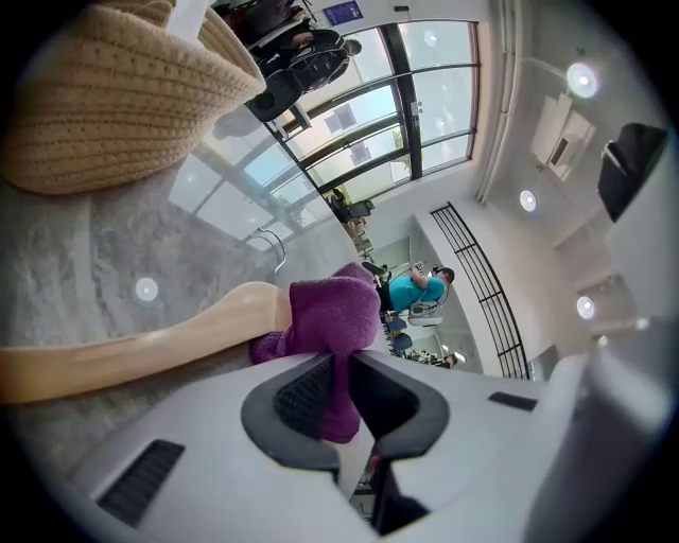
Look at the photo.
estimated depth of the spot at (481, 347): 122.1 inches
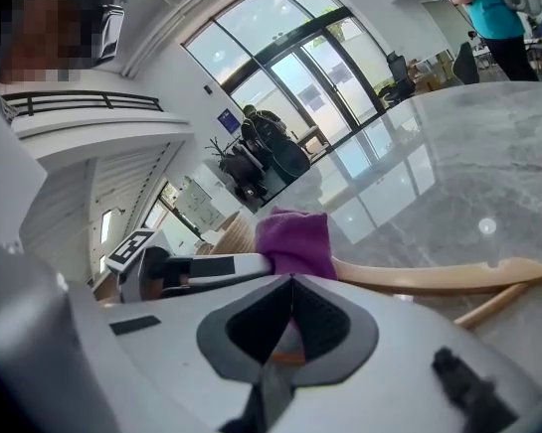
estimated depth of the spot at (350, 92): 93.8 inches
